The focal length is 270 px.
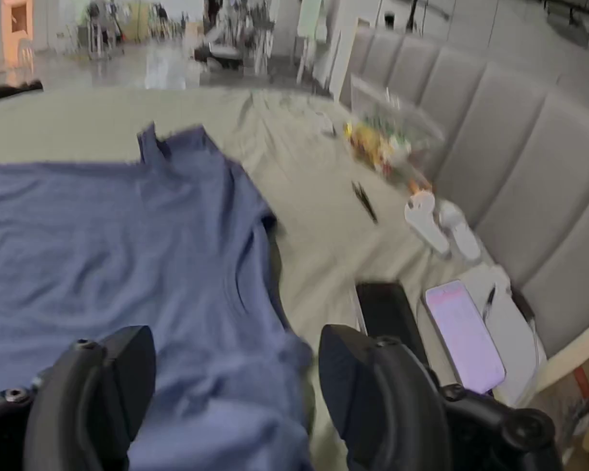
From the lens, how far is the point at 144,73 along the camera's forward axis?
2.793 metres

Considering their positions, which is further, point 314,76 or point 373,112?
point 314,76

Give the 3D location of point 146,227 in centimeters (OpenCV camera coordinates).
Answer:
(-19.7, -0.8, 33.0)

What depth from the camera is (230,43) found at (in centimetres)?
324.8

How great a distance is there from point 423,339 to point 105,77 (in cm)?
397.2

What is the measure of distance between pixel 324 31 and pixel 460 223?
11.941 feet

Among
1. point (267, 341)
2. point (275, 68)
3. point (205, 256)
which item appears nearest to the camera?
point (267, 341)

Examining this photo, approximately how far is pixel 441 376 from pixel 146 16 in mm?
7414

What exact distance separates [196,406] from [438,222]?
1.571 feet

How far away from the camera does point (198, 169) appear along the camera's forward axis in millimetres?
455

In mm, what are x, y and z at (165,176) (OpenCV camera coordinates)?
(-211, -97, 409)

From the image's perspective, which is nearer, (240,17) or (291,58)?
(240,17)

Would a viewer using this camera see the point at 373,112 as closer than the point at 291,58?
Yes

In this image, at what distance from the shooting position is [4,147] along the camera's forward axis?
0.351 m

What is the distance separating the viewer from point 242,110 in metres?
0.746

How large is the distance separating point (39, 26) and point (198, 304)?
771.9 centimetres

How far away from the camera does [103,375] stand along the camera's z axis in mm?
60

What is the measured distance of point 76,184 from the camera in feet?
1.128

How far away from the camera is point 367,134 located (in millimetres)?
572

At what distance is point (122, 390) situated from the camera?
0.069 metres

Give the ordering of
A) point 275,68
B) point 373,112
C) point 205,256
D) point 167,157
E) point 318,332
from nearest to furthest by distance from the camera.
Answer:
point 318,332
point 205,256
point 167,157
point 373,112
point 275,68

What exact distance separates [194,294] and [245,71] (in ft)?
13.079

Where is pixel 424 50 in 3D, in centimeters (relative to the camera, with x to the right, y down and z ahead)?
(37.6, -47.4, 57.9)
